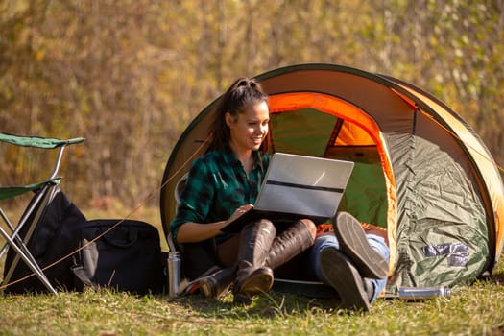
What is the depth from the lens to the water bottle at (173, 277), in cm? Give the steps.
Opposite edges: (174, 252), (173, 296)
Actual span across the line of sight ≈ 21.1 cm
Apparent span = sqrt((174 - 173)^2 + (296 - 252)^2) = 44 px
Focal length ≈ 1520 px
Distance = focal length * actual span / apparent span = 1520 * 21.1 / 44 = 728.9 cm
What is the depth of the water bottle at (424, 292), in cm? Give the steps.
Opposite edges: (398, 293), (450, 292)
Actual span across the line of sight ≈ 24.8 cm
Apparent span = sqrt((450 - 398)^2 + (293 - 292)^2) = 52 px
Distance = focal length * actual span / apparent span = 1520 * 24.8 / 52 = 724.9 cm
